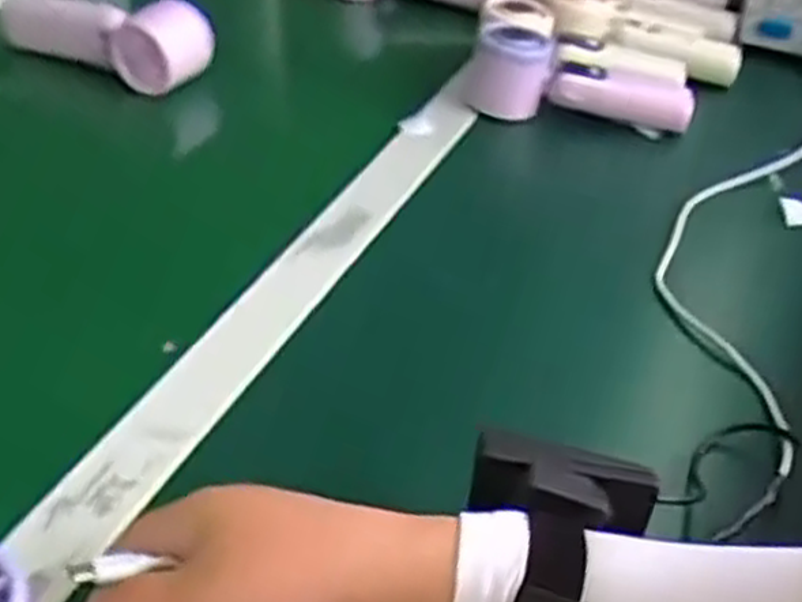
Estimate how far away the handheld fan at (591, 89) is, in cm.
77.9
